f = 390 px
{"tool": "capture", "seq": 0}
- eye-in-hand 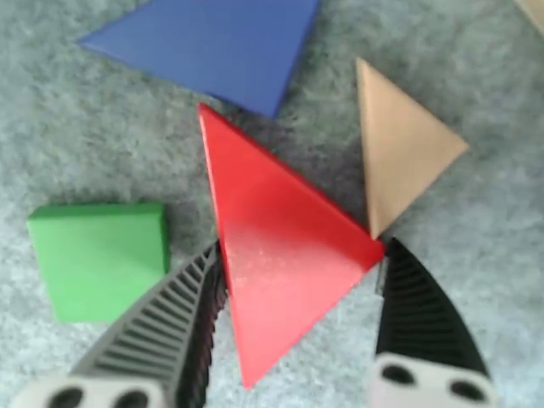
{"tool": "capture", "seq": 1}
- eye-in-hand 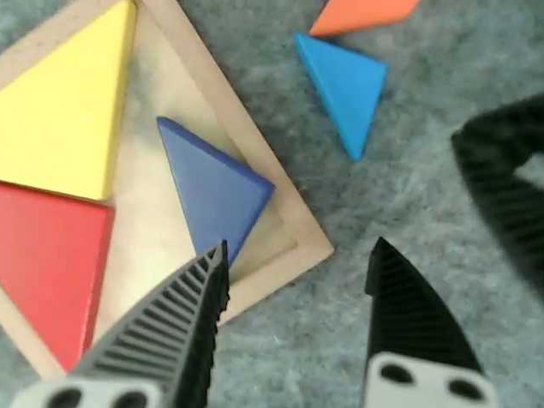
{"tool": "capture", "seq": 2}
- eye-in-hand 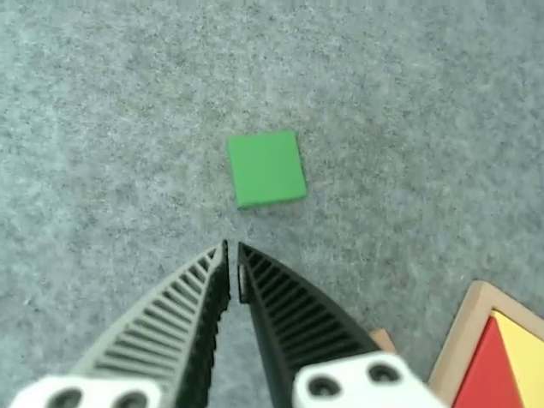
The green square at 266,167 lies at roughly 7 in from the camera.
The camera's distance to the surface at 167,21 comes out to 7 in.
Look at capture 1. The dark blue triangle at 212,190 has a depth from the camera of 5 in.
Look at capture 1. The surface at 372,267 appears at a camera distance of 4 in.
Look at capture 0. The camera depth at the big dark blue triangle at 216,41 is 4 in.
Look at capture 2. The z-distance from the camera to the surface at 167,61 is 7 in.
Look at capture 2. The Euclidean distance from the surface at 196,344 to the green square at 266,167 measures 4 in.
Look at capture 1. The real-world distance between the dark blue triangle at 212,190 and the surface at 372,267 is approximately 2 in.
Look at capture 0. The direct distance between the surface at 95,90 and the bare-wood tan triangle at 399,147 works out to 3 in.
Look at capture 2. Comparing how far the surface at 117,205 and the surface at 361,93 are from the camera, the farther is the surface at 361,93.
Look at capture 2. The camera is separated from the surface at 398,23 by 8 in.
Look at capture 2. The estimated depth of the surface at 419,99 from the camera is 8 in.
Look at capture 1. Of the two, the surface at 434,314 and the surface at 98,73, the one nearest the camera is the surface at 434,314.
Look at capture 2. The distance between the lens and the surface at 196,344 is 3 in.
